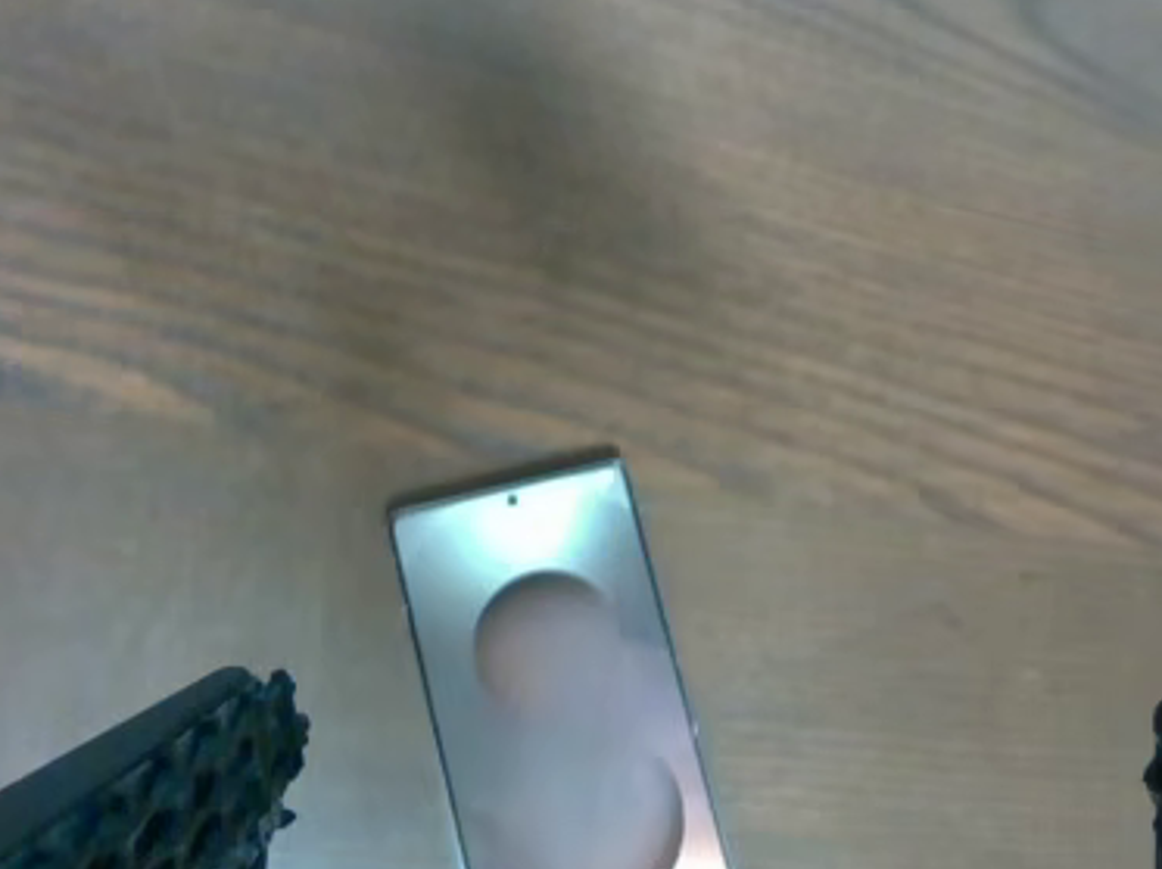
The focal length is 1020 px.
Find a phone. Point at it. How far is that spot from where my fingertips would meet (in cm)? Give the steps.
Where the fingertips would meet: at (718, 730), depth ~ 9.5 cm
Phone: at (590, 848), depth ~ 30.1 cm
Forward = object depth - fingertip depth = 30.1 - 9.5 = 20.6 cm
Right of the fingertips ~ -4.0 cm
Down from the fingertips ~ 10.9 cm
Distance = sqrt(forward**2 + right**2 + down**2) = sqrt(20.6**2 + (-4.0)**2 + 10.9**2) = 23.6 cm
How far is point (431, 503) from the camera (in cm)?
31.2
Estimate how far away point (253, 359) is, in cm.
31.2
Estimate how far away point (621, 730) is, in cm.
31.2
